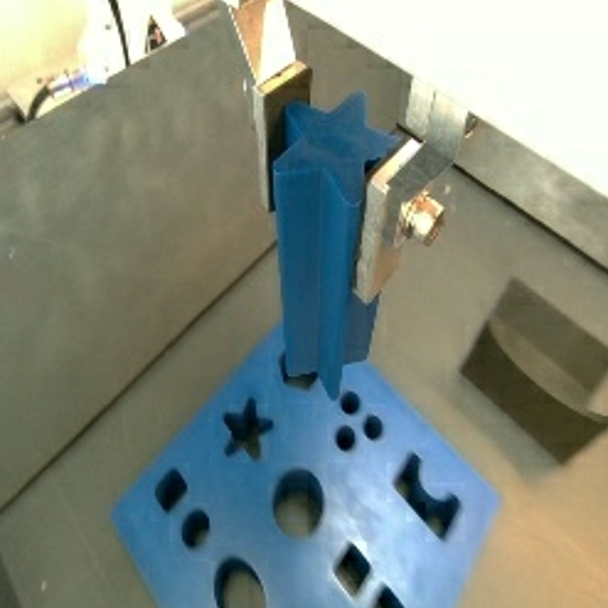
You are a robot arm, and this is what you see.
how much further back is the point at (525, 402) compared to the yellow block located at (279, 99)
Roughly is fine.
not in view
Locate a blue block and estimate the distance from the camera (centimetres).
(387, 520), 31 cm
